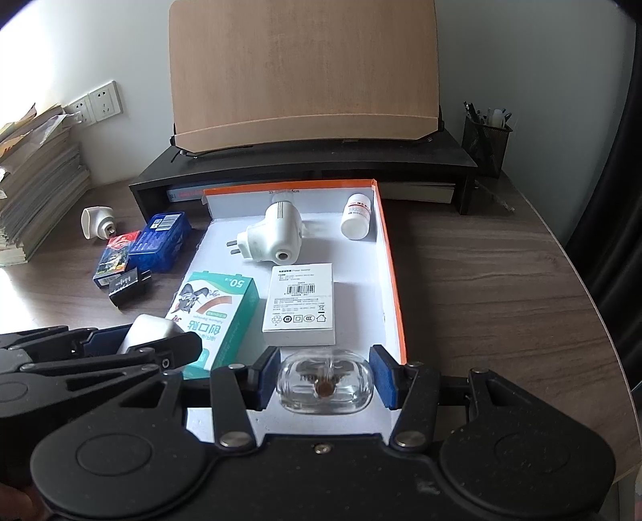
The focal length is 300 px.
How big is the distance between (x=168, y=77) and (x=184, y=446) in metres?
0.631

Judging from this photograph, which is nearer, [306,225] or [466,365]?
[466,365]

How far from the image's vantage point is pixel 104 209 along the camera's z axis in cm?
39.4

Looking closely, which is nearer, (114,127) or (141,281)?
(141,281)

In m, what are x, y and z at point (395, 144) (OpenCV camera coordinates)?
(0.099, -0.186, 0.369)

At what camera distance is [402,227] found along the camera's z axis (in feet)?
1.193

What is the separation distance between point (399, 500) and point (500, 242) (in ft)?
1.230

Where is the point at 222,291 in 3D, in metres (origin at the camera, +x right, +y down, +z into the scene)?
(-0.091, 0.010, 0.263)

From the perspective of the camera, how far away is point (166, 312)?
11.53 inches

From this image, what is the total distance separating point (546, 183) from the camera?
1.705 feet

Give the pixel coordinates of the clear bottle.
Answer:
(325, 385)

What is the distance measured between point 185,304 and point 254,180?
0.206m

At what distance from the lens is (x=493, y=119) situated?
14.93 inches

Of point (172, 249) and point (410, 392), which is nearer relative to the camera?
point (410, 392)

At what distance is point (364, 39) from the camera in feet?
0.977

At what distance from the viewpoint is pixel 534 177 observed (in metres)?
0.517

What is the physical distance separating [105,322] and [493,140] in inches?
24.90

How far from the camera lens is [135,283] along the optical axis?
0.299 m
